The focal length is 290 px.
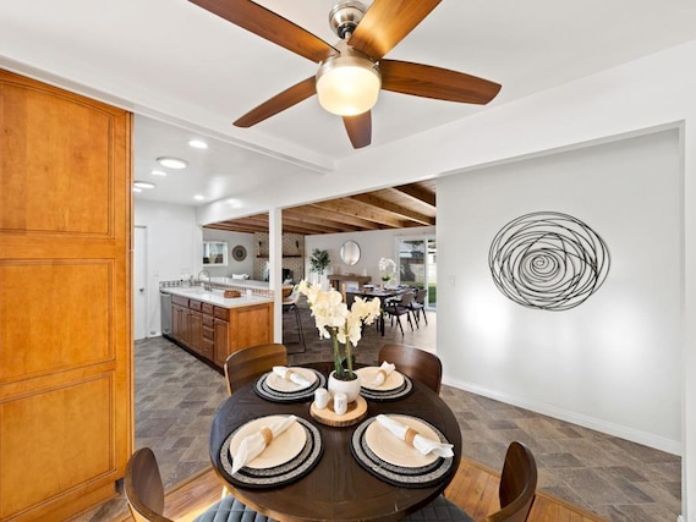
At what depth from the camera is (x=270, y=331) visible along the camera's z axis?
4088 mm

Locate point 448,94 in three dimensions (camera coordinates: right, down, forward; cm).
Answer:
(48, -81, 143)

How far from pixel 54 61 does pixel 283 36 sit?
1.42m

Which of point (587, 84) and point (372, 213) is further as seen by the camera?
point (372, 213)

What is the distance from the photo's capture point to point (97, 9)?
126 centimetres

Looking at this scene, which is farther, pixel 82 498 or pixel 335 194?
pixel 335 194

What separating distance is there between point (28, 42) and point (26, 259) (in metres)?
1.10

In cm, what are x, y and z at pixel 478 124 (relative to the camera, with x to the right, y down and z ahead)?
(102, -108, 232)

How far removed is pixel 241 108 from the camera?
213 cm

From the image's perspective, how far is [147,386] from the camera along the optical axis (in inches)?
124

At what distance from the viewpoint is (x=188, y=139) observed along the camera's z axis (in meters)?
2.54

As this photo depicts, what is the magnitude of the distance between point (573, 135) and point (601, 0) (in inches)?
30.9

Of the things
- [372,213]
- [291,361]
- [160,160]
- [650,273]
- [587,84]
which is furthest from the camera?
[372,213]

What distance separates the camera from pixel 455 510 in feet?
3.76

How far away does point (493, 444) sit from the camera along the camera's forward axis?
2.28m

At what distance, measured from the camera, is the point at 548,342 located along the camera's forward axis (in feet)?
8.88

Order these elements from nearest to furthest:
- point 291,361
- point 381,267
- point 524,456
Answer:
point 524,456 → point 291,361 → point 381,267

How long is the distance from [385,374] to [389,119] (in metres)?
1.95

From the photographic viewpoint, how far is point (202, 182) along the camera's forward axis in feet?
12.9

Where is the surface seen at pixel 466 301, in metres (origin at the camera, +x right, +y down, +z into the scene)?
(1.26, 0.43, 3.16)

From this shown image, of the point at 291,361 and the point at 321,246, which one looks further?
the point at 321,246

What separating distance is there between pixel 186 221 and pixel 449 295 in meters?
4.93

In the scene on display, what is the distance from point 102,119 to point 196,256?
14.0ft
